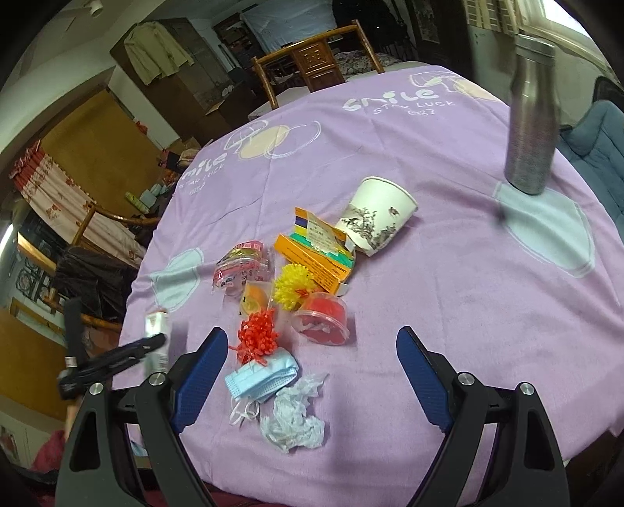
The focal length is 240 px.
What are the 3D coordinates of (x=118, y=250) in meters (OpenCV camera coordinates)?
(-1.561, -0.125, 1.448)

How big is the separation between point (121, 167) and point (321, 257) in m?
2.360

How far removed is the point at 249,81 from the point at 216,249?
132.98 inches

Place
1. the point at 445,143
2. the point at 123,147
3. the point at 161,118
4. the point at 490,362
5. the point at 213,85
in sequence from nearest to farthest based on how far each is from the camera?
the point at 490,362 → the point at 445,143 → the point at 123,147 → the point at 161,118 → the point at 213,85

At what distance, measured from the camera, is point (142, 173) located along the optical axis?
178.9cm

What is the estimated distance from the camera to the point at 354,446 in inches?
6.63

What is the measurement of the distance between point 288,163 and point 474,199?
13.51 inches

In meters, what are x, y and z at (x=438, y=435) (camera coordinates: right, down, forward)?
(0.106, 0.144, 0.145)

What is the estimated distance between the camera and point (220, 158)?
2.075 ft

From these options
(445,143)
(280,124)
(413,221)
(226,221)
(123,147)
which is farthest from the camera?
(123,147)

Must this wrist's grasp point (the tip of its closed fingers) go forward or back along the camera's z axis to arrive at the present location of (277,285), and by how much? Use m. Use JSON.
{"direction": "forward", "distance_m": 0.118}

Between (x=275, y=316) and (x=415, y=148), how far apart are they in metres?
0.319

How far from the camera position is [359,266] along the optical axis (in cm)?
26.6

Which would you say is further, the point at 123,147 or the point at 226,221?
the point at 123,147

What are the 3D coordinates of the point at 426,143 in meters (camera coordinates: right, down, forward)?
(0.179, -0.194, 0.316)

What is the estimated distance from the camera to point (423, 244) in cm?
24.5

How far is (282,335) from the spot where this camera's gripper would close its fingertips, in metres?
0.143

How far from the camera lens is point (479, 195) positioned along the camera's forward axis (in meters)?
0.230

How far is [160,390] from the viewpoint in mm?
63

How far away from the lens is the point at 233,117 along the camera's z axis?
2.048 meters

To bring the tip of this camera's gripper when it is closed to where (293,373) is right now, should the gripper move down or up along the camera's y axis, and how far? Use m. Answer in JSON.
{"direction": "down", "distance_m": 0.070}

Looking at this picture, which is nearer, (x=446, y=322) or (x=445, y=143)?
(x=446, y=322)

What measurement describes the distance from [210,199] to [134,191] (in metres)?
1.927

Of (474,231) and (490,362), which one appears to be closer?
(490,362)

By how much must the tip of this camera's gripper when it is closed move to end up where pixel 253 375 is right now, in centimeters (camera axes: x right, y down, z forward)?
(-5.9, 6.9, 8.1)

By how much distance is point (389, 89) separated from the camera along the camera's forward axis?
18.77 inches

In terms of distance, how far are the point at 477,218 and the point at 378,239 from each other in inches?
4.96
